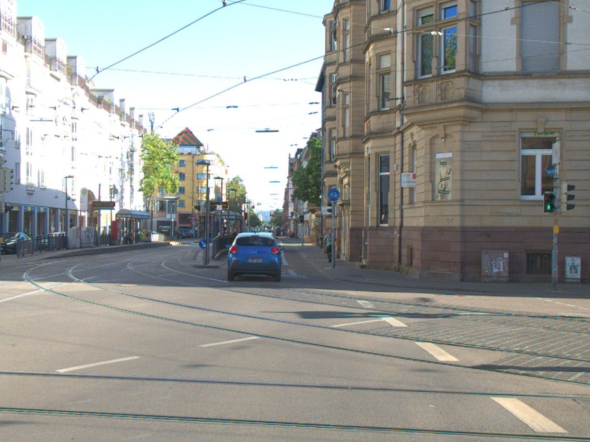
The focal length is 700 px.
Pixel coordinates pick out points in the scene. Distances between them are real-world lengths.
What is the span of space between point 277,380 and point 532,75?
17.7 meters

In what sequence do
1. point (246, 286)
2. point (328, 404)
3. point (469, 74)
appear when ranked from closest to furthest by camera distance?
point (328, 404), point (246, 286), point (469, 74)

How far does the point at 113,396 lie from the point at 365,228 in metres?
25.1

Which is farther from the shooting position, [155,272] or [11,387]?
[155,272]

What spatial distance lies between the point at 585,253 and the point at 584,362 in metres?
14.4

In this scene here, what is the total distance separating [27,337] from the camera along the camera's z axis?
10693 millimetres

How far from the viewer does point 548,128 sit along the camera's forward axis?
75.0 ft

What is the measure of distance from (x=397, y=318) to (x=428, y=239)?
10.6m

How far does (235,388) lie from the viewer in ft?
25.1

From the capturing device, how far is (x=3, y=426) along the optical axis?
618 cm

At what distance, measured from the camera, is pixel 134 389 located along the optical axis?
752 cm

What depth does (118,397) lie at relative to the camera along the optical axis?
7239 millimetres

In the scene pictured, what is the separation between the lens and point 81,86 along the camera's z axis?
237ft

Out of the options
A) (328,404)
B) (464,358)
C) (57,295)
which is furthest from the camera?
(57,295)

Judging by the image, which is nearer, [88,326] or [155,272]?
[88,326]

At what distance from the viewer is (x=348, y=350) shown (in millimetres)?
10100

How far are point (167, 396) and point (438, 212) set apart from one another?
57.5 feet

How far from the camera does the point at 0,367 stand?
857 centimetres

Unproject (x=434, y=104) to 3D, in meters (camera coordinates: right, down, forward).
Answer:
(4.51, -3.59, 22.95)

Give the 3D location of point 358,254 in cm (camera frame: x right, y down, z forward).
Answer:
(339, 171, 3767)

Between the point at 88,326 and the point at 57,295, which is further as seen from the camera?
the point at 57,295

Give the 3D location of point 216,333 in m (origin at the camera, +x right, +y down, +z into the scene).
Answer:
(-1.30, 1.77, 11.45)

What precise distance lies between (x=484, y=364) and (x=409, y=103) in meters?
15.8
